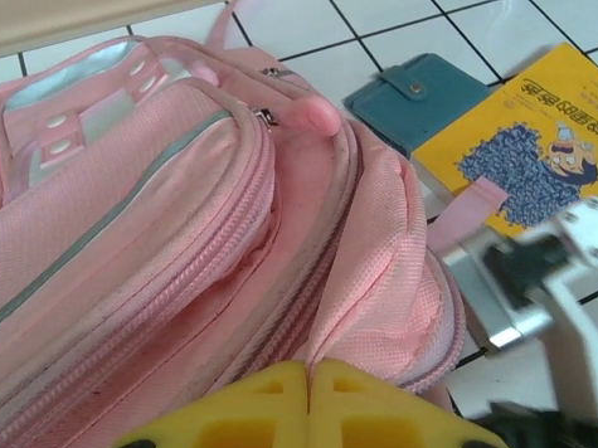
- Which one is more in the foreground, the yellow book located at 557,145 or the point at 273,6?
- The yellow book located at 557,145.
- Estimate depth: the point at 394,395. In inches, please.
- 3.0 inches.
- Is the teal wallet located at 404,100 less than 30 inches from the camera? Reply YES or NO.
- YES.
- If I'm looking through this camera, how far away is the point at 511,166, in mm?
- 390 millimeters.
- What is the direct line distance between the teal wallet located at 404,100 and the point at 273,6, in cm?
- 17.7 centimeters.
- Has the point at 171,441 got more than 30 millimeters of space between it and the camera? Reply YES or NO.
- YES.
